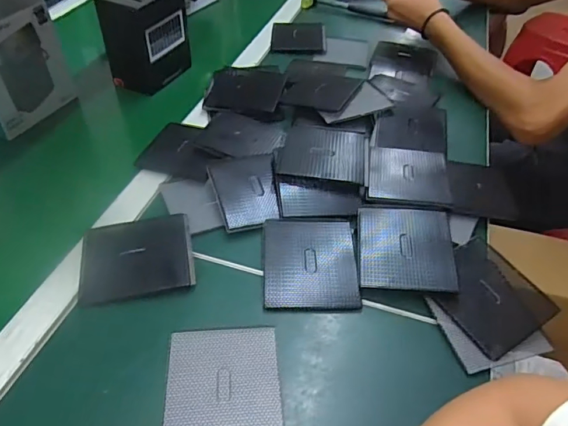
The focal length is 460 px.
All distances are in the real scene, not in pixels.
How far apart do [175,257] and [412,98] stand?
1.386ft

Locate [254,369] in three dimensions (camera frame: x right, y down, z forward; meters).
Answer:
(-0.027, 0.142, 0.415)

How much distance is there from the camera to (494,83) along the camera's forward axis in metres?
0.712

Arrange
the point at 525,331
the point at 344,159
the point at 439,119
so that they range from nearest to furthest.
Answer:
the point at 525,331 < the point at 344,159 < the point at 439,119

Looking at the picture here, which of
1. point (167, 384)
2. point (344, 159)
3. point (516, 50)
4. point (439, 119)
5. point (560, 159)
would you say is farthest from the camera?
point (516, 50)

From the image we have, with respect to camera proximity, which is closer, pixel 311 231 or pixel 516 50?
pixel 311 231

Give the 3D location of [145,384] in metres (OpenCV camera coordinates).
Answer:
(-0.121, 0.149, 0.397)

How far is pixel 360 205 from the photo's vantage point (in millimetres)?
547

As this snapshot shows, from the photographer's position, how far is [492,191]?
1.890 feet

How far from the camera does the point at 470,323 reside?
0.442m

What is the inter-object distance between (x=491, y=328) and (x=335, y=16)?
746 millimetres

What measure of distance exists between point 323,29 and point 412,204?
1.648ft

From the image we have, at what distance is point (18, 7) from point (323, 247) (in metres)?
0.497

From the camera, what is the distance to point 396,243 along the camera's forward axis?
49.6 centimetres

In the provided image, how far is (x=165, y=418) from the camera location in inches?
14.81

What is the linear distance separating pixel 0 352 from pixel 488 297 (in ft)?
1.528

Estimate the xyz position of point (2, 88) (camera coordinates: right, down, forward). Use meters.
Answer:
(-0.374, -0.165, 0.608)

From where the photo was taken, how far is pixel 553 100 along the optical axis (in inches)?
25.84

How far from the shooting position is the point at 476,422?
31.1cm

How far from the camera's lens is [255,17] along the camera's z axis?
1354 millimetres

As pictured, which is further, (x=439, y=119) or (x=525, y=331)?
(x=439, y=119)

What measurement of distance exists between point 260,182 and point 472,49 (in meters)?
0.434

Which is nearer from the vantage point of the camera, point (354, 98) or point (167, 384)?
point (167, 384)
